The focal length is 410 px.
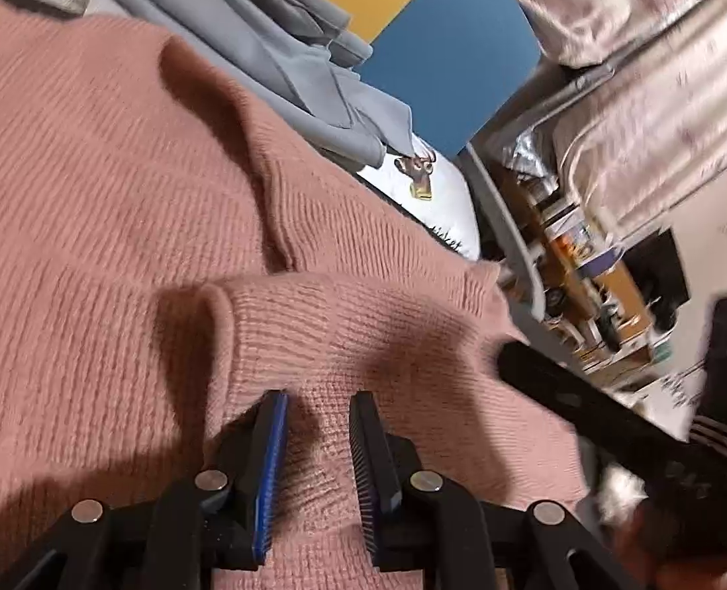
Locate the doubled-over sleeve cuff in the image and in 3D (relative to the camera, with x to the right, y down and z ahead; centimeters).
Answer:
(218, 321), at (-4.0, 0.7, 10.7)

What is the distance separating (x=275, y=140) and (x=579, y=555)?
186mm

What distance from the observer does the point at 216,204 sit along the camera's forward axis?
0.471 feet

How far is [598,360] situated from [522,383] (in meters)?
1.969

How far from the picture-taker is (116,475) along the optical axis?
0.077 meters

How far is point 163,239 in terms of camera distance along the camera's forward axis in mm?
120

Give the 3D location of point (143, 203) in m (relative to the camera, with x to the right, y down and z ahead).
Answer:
(-0.073, -0.031, 0.120)

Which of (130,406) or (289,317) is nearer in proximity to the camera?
(130,406)

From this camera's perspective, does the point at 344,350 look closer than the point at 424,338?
Yes

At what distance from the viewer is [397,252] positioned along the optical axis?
228mm

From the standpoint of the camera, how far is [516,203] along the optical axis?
1.276m

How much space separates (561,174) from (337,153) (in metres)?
1.016

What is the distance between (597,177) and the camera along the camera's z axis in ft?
4.376

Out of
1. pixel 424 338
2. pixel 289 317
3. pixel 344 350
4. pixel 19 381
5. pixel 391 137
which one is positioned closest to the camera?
pixel 19 381

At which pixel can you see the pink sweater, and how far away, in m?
(16, 244), 0.079 m

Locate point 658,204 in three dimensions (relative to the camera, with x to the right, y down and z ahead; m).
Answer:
(1.307, -0.386, 1.415)

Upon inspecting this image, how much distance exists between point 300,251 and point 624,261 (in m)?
2.494

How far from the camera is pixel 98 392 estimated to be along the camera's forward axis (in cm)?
8.3

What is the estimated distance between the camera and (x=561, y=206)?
125.6cm
